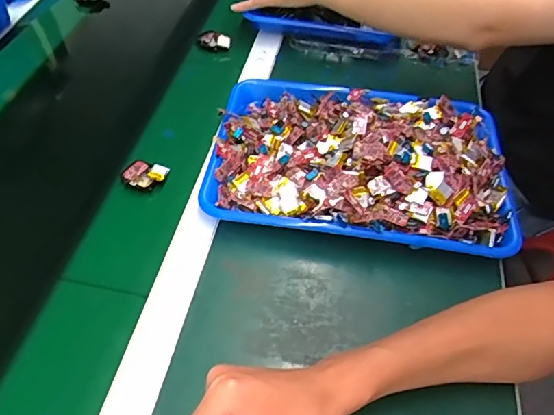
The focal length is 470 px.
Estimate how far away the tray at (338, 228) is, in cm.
53.8
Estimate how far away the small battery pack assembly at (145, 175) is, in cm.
55.3
